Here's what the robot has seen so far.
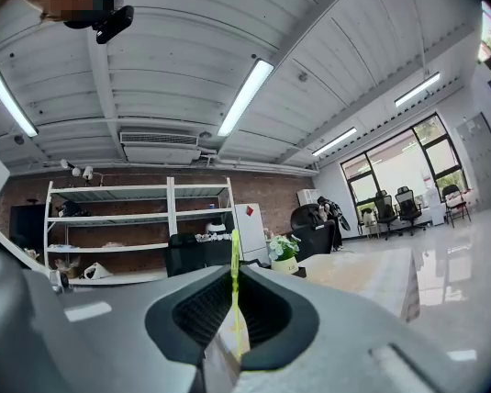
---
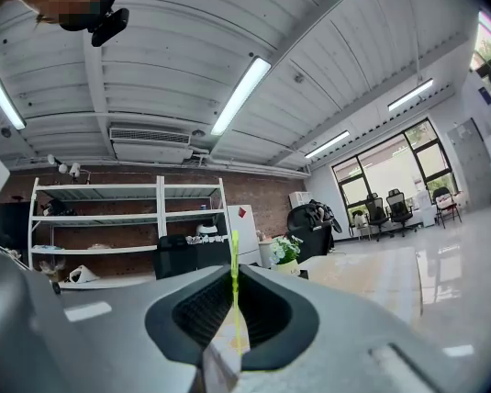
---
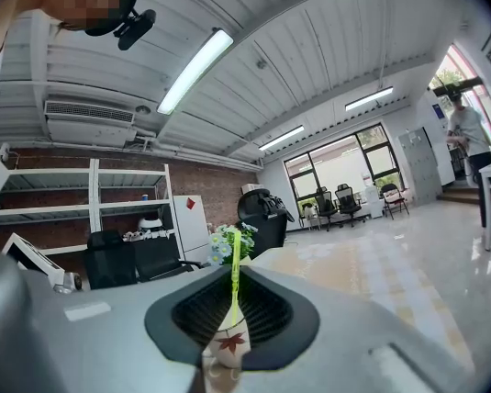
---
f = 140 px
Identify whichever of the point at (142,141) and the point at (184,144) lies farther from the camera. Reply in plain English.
From the camera's viewpoint, the farther of the point at (142,141) and the point at (184,144) is the point at (184,144).
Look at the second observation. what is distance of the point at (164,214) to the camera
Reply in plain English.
Measured from the camera, the point at (164,214) is 1.68 m away.
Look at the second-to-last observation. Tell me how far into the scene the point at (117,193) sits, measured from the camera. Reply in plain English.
Seen from the camera, the point at (117,193) lies at a depth of 1.61 m.
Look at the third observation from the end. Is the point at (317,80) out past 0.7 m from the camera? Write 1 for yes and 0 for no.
1
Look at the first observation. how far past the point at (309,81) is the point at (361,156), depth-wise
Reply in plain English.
The range offset of the point at (361,156) beyond the point at (309,81) is 1.95 m.
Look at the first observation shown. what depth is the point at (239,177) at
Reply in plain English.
Relative to the camera, the point at (239,177) sits at a depth of 3.40 m.
